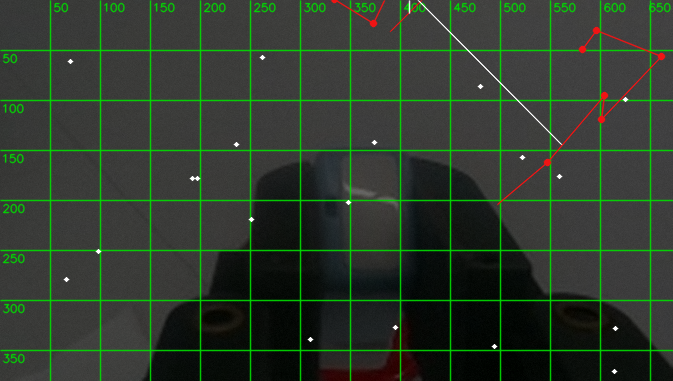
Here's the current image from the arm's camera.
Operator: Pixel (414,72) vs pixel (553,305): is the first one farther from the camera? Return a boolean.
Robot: True
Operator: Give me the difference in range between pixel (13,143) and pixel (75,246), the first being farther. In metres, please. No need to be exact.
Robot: About 0.05 meters.
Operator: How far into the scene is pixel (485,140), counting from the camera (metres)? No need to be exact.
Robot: About 0.28 meters.
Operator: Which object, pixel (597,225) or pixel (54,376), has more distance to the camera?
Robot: Pixel (597,225).
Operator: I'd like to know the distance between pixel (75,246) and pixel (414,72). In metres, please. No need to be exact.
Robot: About 0.18 meters.
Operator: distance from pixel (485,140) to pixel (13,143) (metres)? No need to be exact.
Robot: About 0.22 meters.
